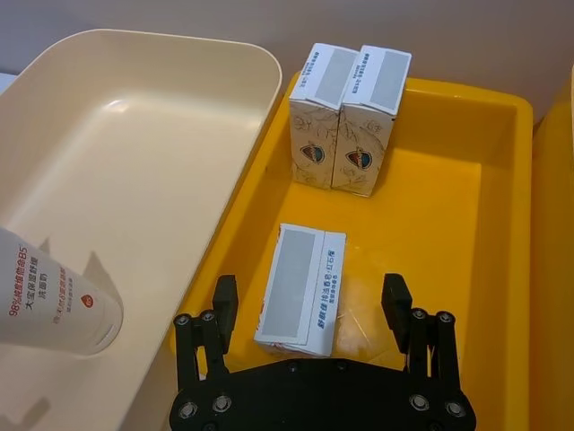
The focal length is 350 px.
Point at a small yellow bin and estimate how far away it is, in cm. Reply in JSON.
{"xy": [467, 206], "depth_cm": 29.0}
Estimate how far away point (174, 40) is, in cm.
32.8
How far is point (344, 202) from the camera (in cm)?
30.4
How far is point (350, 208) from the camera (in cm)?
30.1
